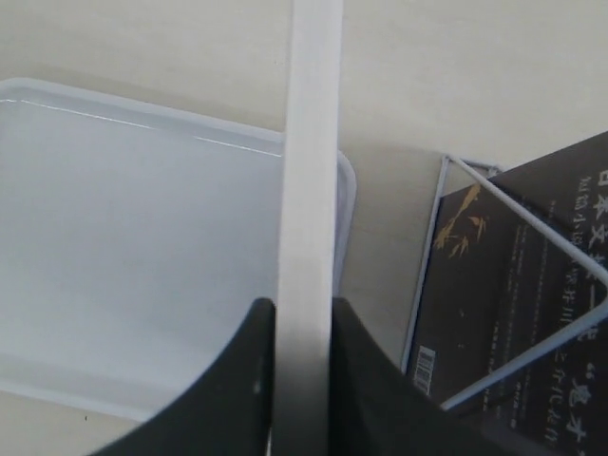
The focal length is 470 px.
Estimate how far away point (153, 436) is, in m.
0.062
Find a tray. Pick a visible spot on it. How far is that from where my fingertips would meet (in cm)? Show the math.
Where the fingertips would meet: at (300, 333), depth ~ 12.0 cm
Tray: at (133, 248), depth ~ 31.0 cm
Ahead = object depth - fingertip depth = 31.0 - 12.0 = 19.0 cm
Right of the fingertips ~ -11.1 cm
Down from the fingertips ~ -0.6 cm
Distance = sqrt(ahead**2 + right**2 + down**2) = sqrt(19.0**2 + (-11.1)**2 + (-0.6)**2) = 22.0 cm
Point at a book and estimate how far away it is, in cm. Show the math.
Position in the image: (310, 171)
Edges: (280, 226), (334, 228)
Apparent span = sqrt((334 - 280)**2 + (228 - 226)**2) = 54 px
Real span ~ 1.1 cm
Depth = focal length * real span / apparent span = 470 * 1.1 / 54 = 9.6 cm
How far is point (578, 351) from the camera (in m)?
0.154
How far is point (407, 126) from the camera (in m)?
0.334
